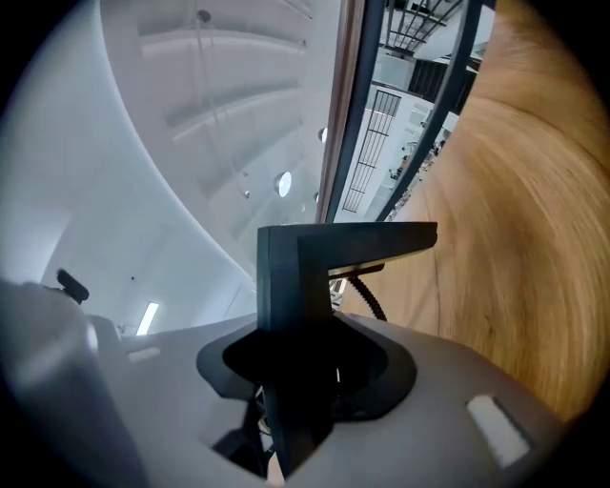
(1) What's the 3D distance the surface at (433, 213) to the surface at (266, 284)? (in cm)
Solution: 24.4 cm.
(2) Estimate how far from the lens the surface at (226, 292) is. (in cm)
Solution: 291.5 cm.
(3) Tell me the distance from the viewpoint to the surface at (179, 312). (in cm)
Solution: 220.3 cm.
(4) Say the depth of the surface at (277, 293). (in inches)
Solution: 3.5 in.
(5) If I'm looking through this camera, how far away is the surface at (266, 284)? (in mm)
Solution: 89 mm.
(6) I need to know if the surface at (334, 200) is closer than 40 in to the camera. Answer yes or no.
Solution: Yes.
